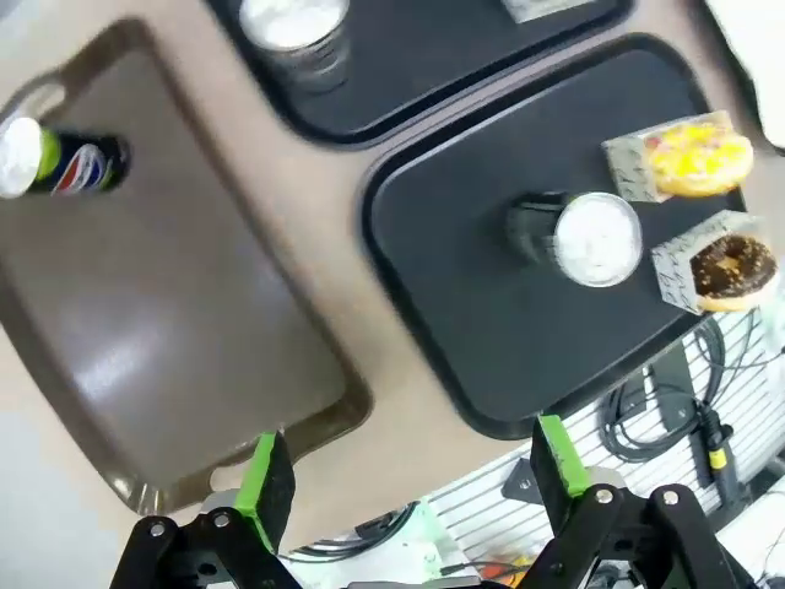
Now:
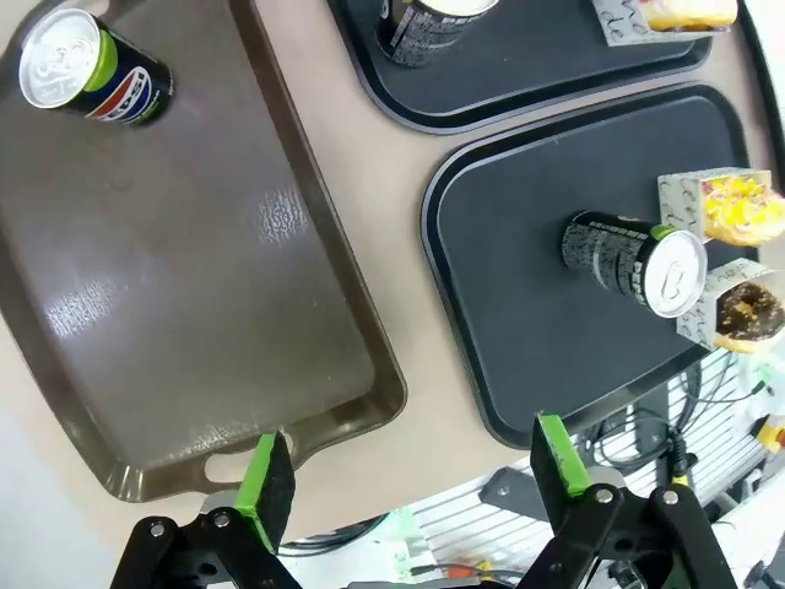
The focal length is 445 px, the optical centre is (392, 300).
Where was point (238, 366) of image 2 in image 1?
[222, 387]
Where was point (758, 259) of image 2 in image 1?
[744, 208]
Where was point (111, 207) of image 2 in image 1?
[97, 264]
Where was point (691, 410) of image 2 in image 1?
[718, 380]
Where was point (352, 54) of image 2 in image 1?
[269, 93]
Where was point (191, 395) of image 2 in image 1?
[188, 418]
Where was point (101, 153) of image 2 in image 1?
[82, 220]
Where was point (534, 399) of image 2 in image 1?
[511, 389]
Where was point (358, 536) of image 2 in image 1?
[382, 540]
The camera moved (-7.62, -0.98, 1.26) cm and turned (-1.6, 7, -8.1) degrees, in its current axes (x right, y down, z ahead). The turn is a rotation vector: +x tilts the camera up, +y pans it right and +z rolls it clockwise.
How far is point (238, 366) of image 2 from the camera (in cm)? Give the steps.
In image 1: (222, 387)
Lens distortion: too large to triangulate
Depth ~ 32.0 cm
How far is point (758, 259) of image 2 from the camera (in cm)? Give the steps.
In image 1: (744, 208)
Lens distortion: too large to triangulate
Depth ~ 36.0 cm
